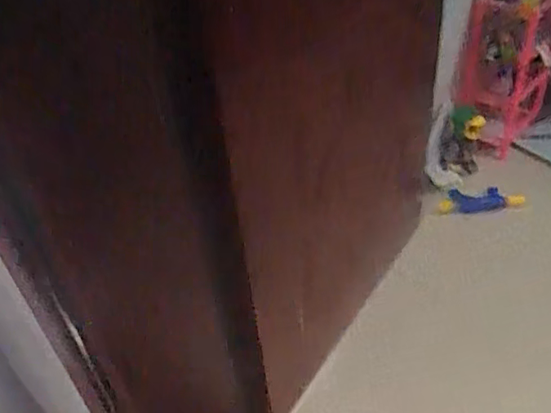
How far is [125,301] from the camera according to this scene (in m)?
1.119

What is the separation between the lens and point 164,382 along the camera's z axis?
1.276 meters

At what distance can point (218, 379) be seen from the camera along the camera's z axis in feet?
4.178

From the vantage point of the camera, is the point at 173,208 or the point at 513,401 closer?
the point at 173,208

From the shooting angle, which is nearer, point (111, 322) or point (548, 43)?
point (111, 322)

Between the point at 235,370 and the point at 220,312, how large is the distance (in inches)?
6.61

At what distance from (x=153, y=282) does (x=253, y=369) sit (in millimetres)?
334

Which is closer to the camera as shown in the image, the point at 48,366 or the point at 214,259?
the point at 48,366

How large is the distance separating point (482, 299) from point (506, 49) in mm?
712

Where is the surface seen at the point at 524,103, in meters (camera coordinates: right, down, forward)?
(0.778, -0.323, 1.788)

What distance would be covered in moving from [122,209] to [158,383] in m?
0.537

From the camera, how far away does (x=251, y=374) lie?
1271 mm

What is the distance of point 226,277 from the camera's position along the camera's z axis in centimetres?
112.7

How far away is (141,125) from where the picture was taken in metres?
0.665

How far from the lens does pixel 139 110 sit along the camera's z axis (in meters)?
0.622

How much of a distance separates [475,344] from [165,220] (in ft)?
3.036

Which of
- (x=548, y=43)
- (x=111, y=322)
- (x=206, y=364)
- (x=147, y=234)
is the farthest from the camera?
(x=548, y=43)

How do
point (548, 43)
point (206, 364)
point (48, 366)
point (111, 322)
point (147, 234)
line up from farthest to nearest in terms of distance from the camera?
point (548, 43)
point (206, 364)
point (111, 322)
point (147, 234)
point (48, 366)

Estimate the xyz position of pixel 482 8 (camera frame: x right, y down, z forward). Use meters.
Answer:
(0.548, -0.524, 1.507)

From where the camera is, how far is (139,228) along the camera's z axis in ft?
3.386

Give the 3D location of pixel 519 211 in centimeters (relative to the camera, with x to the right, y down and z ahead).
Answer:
(73.5, 1.6, 172.1)

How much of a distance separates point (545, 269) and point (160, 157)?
4.672 ft

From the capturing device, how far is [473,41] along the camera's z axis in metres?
1.585
